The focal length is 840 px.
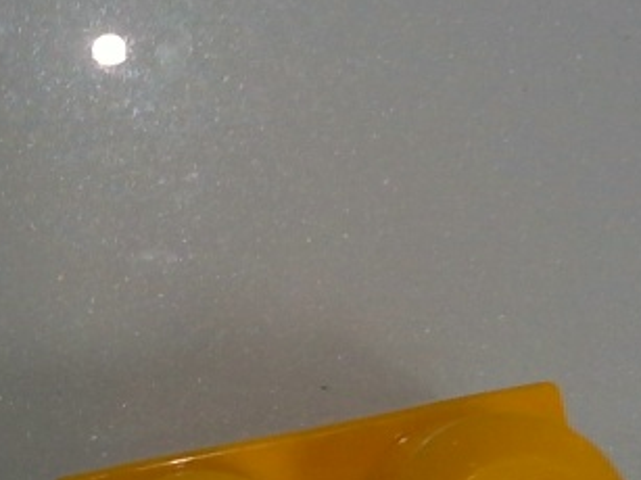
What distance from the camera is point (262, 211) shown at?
145mm

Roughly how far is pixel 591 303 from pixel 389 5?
0.07m

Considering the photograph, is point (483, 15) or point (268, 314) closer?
point (268, 314)

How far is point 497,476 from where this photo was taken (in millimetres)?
81

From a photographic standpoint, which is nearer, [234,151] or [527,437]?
[527,437]

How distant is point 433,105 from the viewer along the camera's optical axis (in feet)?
0.51

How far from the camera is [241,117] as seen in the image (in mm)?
150

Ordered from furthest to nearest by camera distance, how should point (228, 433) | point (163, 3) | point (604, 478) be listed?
point (163, 3)
point (228, 433)
point (604, 478)

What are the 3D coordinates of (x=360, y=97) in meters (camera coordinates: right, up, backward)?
(0.007, 0.026, -0.154)

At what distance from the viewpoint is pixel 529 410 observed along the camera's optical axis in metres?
0.09

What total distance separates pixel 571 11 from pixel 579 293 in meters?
0.05

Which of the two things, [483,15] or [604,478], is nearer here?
[604,478]

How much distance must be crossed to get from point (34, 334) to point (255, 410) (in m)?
0.04

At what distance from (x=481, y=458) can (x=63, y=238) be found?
8.6cm

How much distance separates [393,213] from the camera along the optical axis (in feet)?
0.49

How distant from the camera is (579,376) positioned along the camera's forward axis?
0.14 metres

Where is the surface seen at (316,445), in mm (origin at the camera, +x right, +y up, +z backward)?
(0, -23, -93)

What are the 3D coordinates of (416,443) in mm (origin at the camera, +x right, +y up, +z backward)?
(10, -21, -86)

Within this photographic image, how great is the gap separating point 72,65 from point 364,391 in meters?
0.08

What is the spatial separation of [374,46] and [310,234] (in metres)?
0.04

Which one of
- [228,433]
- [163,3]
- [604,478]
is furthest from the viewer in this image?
[163,3]

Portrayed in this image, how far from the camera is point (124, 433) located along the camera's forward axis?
13.2 cm

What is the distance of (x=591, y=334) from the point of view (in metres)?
0.15
